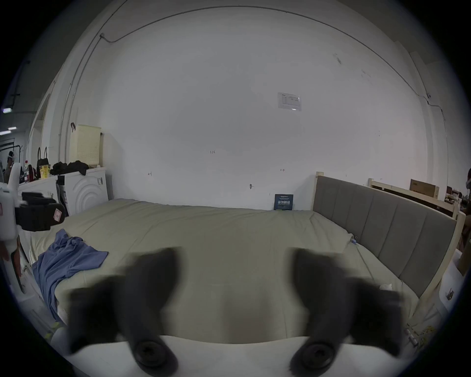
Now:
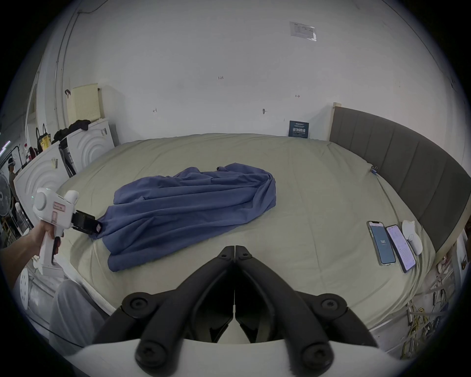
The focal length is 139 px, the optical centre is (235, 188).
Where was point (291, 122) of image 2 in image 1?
[276, 195]
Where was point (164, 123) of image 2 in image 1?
[158, 188]
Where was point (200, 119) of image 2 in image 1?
[192, 190]
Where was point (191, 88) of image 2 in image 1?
[185, 159]
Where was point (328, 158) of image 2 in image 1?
[309, 235]
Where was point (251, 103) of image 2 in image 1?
[239, 178]
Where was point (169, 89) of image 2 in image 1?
[165, 156]
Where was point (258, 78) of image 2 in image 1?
[247, 155]
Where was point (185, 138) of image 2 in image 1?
[176, 209]
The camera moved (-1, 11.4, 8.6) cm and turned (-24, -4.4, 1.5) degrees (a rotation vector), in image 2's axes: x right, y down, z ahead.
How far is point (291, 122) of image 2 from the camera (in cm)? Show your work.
In image 1: (276, 195)
Lens distortion: too large to triangulate
Depth by eye ≈ 103.7 cm
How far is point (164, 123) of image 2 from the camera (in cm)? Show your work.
In image 1: (158, 188)
Lens distortion: too large to triangulate
Depth by eye ≈ 112.6 cm
